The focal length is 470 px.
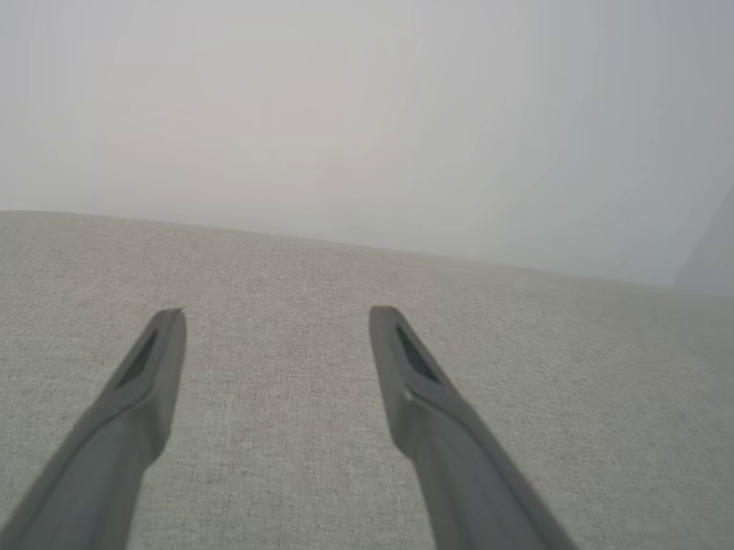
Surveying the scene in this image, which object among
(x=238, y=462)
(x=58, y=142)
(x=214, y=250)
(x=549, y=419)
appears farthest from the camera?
(x=58, y=142)

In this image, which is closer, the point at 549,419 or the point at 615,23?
the point at 549,419

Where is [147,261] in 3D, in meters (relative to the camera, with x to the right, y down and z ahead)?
(-0.184, -0.011, 0.371)

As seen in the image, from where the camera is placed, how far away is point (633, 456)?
11.92 inches

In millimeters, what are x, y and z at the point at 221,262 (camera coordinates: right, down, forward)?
(-126, -11, 395)

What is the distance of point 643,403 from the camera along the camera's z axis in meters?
0.347

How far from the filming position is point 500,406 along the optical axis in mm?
309

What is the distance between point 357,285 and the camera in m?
0.403

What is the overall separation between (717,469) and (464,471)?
321 millimetres

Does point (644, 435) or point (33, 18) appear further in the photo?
point (33, 18)

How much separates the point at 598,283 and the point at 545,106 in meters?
0.255

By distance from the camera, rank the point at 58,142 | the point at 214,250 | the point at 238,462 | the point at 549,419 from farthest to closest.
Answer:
1. the point at 58,142
2. the point at 214,250
3. the point at 549,419
4. the point at 238,462

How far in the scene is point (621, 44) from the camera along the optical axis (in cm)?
61.6

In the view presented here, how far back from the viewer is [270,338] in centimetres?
31.3

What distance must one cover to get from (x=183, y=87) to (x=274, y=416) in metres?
0.464

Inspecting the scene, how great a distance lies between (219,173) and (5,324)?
383 millimetres

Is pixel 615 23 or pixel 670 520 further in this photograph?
pixel 615 23

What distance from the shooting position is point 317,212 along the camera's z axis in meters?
0.664

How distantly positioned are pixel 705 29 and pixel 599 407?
56.1 centimetres

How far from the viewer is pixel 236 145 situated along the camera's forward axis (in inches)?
23.46

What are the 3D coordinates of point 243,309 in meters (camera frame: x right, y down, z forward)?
(-0.090, 0.026, 0.336)

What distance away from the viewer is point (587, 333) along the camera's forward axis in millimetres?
414

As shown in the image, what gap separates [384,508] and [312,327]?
134 mm
